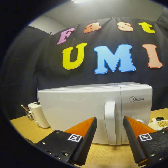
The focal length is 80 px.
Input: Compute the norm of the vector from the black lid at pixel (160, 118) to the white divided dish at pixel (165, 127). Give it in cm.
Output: 9.8 cm.
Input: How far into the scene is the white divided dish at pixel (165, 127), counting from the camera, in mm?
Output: 116 mm.
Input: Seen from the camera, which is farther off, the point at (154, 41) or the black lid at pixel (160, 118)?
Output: The point at (154, 41).
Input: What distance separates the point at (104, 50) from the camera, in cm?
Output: 62.3 cm.
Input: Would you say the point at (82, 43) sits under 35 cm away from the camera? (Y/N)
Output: N.
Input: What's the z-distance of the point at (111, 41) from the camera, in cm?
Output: 60.3 cm.
